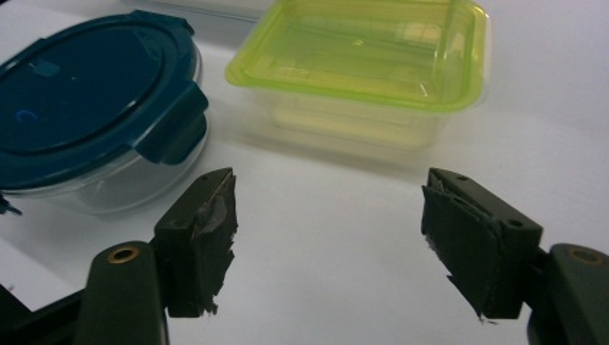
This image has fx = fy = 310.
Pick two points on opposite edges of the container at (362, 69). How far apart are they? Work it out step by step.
Physical span ≈ 15.2 cm
Edge pixels: (226, 74), (484, 74)
Span in pixels = 484 - 226 = 258 px
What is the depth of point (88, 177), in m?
0.16
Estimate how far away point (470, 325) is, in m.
0.15
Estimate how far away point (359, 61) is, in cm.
26.5
